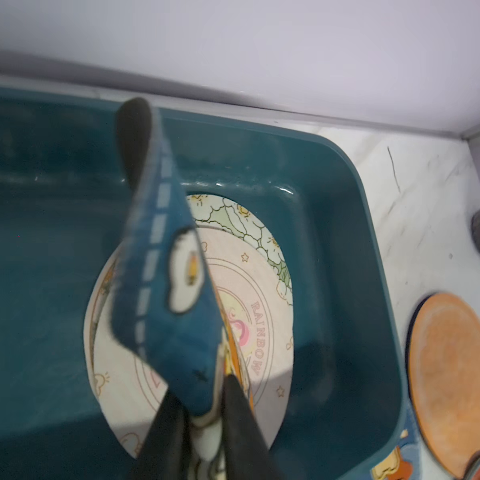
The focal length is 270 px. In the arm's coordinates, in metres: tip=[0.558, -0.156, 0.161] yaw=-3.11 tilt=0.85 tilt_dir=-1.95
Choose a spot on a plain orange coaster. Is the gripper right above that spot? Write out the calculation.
Plain orange coaster: at (453, 374)
Going straight down, the gripper lands at: (143, 354)
Error right in the picture ≈ 0.416 m
Error up in the picture ≈ -0.044 m
Picture right, in the arm's axes = (cos(yaw), sin(yaw)) = (cos(-3.11), sin(-3.11)) = (-1.000, -0.032)
Picture up, in the arm's axes = (-sin(yaw), cos(yaw)) = (0.032, -1.000)
Move = error right × picture right + error up × picture up = 0.416 × (-1.000, -0.032) + (-0.044) × (0.032, -1.000) = (-0.417, 0.031) m
Target = tip + move = (0.558, -0.156) + (-0.417, 0.031) = (0.141, -0.125) m
Length of the move = √((-0.417)² + 0.031²) = 0.418 m
Lined up (within 0.02 m)? 0.418 ≥ 0.02, so no
